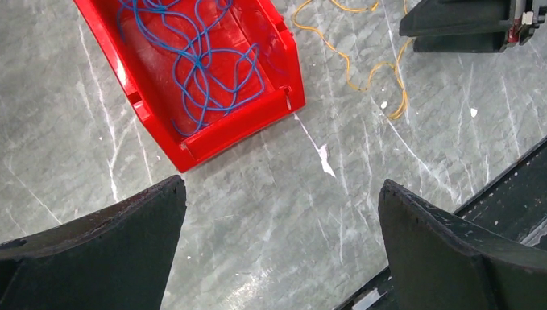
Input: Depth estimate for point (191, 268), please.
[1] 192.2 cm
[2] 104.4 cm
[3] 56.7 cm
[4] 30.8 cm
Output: [4]
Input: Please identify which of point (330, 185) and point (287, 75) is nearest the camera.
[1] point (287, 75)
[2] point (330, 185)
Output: [1]
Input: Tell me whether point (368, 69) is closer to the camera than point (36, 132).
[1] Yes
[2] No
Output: [2]
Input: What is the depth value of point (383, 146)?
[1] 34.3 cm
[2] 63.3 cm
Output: [1]
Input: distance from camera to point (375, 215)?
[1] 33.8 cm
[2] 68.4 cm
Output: [1]
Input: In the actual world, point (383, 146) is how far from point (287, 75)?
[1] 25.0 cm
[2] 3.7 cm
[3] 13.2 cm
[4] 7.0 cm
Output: [3]
